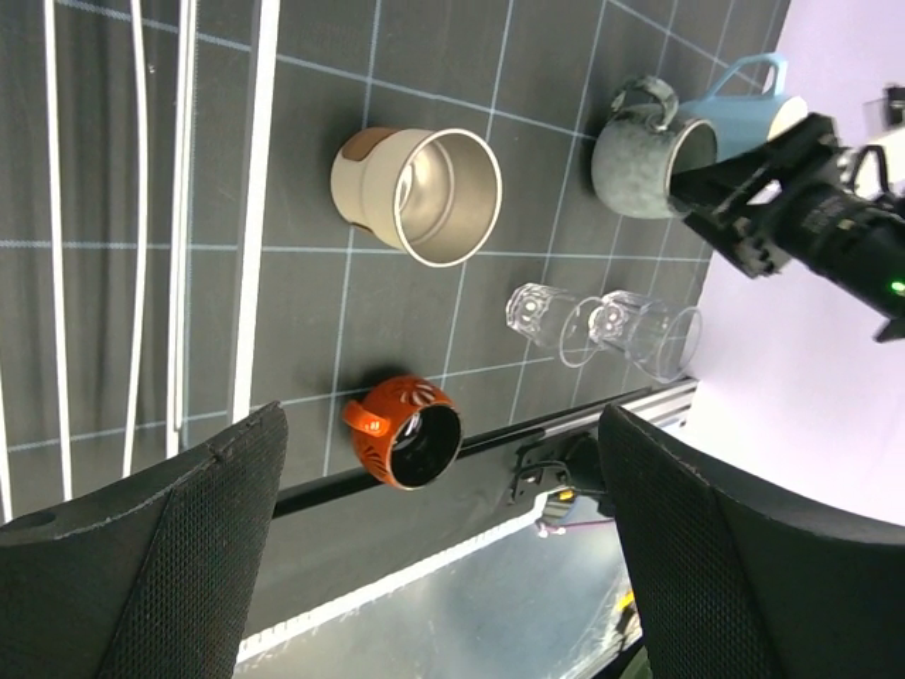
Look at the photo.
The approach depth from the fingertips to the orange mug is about five inches.
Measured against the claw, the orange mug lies left.
